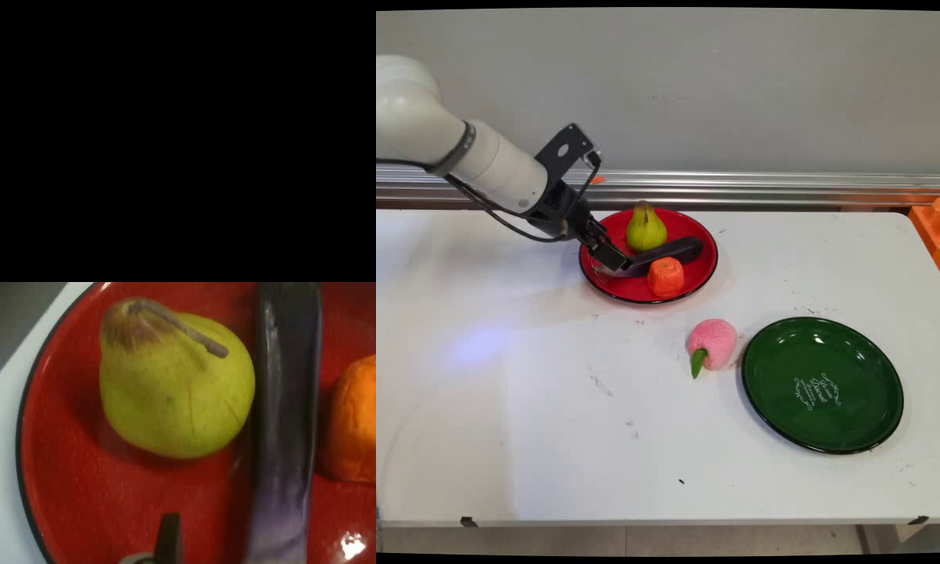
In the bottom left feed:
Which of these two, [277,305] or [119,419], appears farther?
[277,305]

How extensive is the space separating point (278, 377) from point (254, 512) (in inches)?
2.76

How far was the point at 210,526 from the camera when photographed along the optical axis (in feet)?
0.849

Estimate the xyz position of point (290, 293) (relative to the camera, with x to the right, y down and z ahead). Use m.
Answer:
(0.056, -0.070, 0.270)

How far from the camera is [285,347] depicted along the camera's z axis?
0.260m

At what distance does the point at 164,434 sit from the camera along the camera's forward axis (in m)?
0.231

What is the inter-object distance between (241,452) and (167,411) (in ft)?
0.224

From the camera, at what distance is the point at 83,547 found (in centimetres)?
24.3

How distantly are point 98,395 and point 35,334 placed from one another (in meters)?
0.062

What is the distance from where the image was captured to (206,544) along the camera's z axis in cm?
25.5

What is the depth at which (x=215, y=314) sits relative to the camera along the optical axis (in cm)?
31.0

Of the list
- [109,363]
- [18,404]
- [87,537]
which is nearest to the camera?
[109,363]

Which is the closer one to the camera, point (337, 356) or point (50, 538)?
point (50, 538)

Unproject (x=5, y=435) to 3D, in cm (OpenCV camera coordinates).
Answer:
(-10.3, 0.7, 28.3)

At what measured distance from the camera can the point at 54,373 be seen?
26.8 centimetres

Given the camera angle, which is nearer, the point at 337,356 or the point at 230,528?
the point at 230,528

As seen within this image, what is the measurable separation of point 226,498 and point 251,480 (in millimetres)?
23

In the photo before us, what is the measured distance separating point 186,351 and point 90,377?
9.4 cm

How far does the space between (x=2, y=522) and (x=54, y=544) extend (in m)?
0.047

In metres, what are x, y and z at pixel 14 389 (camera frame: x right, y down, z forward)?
(-0.102, -0.020, 0.295)

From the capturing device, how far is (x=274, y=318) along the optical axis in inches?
10.47

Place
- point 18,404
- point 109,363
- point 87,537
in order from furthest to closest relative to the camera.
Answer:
1. point 18,404
2. point 87,537
3. point 109,363

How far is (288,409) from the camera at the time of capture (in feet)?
0.813
